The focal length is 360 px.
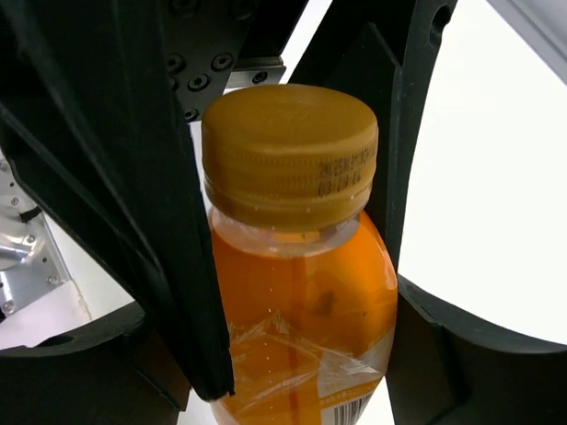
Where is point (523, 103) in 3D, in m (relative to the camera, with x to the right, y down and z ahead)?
(0.324, -0.148, 0.478)

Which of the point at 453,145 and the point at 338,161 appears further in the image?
the point at 453,145

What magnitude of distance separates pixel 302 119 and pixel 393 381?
0.294ft

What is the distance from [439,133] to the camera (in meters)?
0.475

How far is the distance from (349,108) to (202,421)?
43.2 cm

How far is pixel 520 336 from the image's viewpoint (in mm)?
73

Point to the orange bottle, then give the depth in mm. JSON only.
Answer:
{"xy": [302, 299], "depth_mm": 81}

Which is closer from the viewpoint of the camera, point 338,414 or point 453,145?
point 338,414

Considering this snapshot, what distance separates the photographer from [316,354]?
3.48 inches

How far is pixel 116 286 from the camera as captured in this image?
1.489ft

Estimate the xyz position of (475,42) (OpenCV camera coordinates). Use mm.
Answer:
(273, -242, 506)

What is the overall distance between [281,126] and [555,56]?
605mm

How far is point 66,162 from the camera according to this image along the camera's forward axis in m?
0.073

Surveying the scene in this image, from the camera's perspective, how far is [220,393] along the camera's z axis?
8.0 cm

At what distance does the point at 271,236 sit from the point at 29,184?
2.40 inches

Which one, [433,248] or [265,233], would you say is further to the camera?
[433,248]

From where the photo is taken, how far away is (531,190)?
1.466ft

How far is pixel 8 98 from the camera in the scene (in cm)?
7.3
